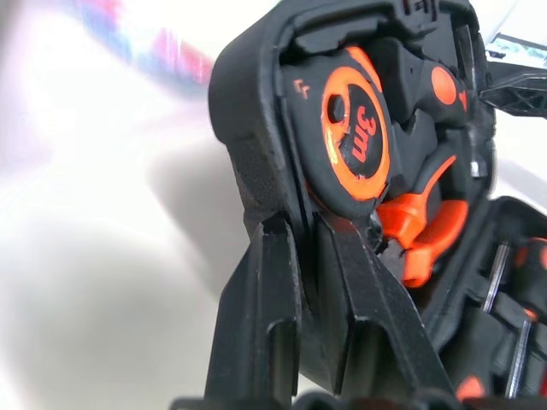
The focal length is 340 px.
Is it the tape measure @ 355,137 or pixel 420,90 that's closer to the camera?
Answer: The tape measure @ 355,137 is nearer.
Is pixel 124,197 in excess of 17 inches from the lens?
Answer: no
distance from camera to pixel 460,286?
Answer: Somewhere near 7 inches.
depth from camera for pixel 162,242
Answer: Roughly 6 inches from the viewpoint.
